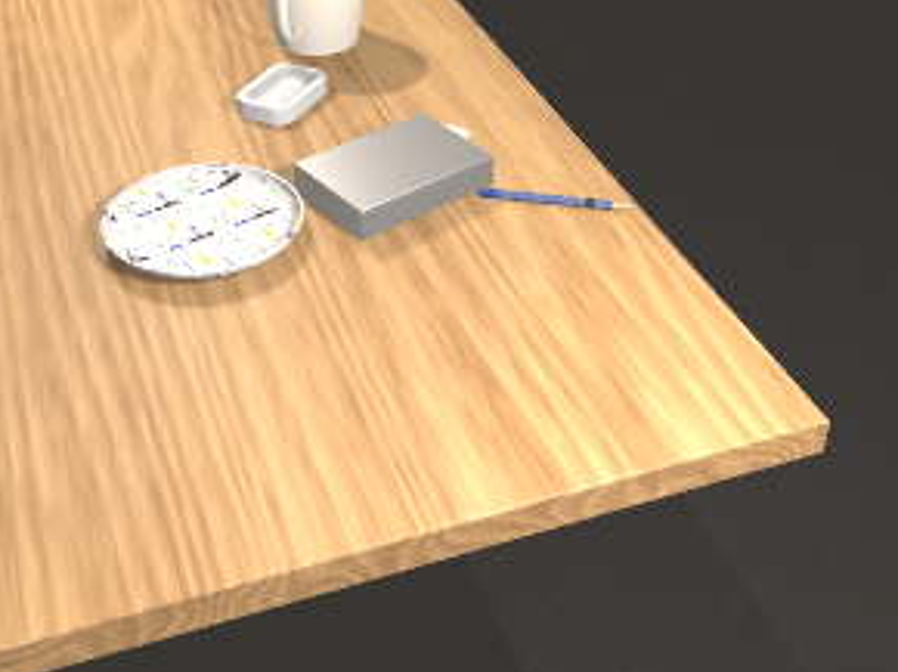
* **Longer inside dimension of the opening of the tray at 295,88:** 3 inches
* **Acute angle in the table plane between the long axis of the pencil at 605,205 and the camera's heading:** 80°
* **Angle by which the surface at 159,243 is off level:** 0°
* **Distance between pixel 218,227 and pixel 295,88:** 9 inches
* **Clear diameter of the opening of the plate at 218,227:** 6 inches
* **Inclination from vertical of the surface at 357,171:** 90°
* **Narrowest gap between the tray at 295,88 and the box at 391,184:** 4 inches
